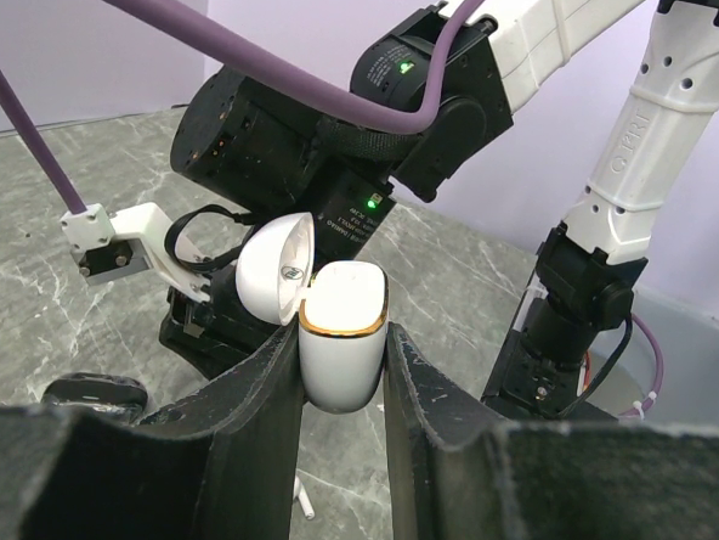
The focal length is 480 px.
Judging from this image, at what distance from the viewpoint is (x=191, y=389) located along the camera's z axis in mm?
380

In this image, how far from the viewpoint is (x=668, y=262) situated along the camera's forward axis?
2.249ft

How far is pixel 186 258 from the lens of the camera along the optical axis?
27.4 cm

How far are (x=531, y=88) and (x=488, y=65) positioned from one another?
3.7 cm

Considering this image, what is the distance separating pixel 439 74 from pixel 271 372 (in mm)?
171

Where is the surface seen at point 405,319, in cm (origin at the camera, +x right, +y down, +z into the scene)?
(5.0, 5.4, 52.0)

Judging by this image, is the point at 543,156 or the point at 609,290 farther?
the point at 543,156

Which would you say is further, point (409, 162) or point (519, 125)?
point (519, 125)

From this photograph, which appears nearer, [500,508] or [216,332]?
[500,508]

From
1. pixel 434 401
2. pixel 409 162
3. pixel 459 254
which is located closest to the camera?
pixel 434 401

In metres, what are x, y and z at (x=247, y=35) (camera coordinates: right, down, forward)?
(-0.202, -0.422, 0.858)

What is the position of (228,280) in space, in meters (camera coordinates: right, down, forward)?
(-0.076, 0.006, 0.277)

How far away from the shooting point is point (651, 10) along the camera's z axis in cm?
57.8

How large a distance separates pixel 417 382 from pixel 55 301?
0.436 metres

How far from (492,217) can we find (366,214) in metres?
0.559

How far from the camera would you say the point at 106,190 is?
60.1 cm

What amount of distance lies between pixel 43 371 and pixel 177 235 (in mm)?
197

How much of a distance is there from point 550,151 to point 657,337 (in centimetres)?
29.6

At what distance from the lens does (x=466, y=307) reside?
1.858 ft

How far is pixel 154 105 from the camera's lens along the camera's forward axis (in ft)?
2.906

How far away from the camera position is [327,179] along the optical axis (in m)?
0.256

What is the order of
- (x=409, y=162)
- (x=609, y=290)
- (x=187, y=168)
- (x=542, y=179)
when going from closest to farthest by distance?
1. (x=187, y=168)
2. (x=409, y=162)
3. (x=609, y=290)
4. (x=542, y=179)

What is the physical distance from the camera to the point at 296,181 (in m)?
0.238
